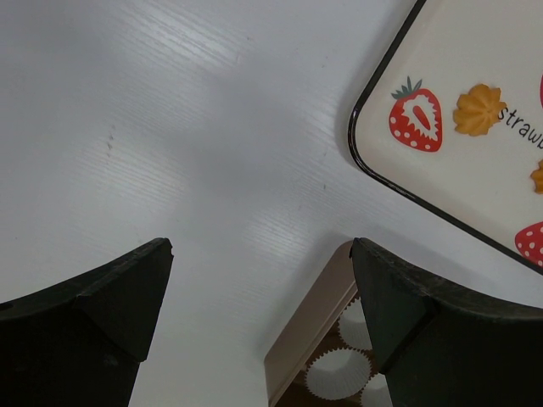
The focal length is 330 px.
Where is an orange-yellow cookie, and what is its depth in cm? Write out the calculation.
Pixel: (479, 106)
Edges: (471, 135), (487, 86)
Apparent size = sqrt((487 - 471)^2 + (135 - 86)^2) = 52 px
Physical size: about 4.1 cm
Distance from the camera = focal length * physical size / apparent size = 330 * 4.1 / 52 = 26.0 cm
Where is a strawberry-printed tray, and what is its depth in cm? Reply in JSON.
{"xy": [445, 127], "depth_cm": 28.7}
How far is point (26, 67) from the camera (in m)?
0.236
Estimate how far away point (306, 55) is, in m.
0.256
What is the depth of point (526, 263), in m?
0.337
